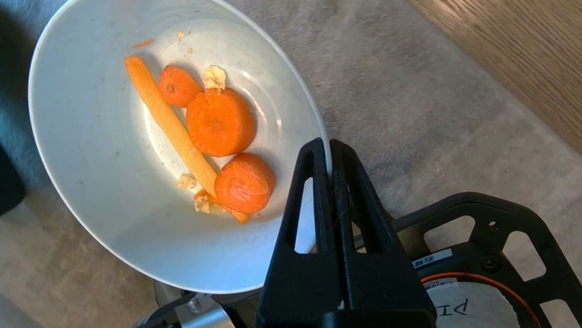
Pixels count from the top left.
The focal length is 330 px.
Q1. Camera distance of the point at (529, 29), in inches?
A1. 23.5 in

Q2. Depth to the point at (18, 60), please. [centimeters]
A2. 87.2 cm

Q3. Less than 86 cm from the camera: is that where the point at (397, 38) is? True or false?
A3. True

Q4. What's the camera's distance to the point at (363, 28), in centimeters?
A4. 66.1 cm

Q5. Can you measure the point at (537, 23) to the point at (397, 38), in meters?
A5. 0.249 m

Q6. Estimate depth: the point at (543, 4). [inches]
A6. 22.9 in

